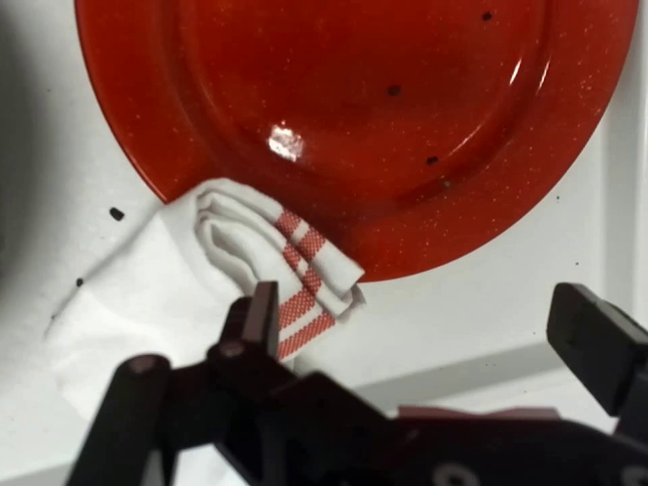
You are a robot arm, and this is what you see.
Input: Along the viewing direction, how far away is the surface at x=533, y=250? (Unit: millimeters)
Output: Around 310 millimeters.
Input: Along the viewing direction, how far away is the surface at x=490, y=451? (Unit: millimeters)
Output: Around 87 millimeters.
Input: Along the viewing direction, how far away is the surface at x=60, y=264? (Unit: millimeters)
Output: Around 266 millimeters.
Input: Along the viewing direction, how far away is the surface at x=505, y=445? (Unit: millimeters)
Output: Around 90 millimeters.
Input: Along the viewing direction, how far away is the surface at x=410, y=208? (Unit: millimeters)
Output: Around 274 millimeters.
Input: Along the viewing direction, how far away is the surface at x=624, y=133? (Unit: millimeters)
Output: Around 283 millimeters.
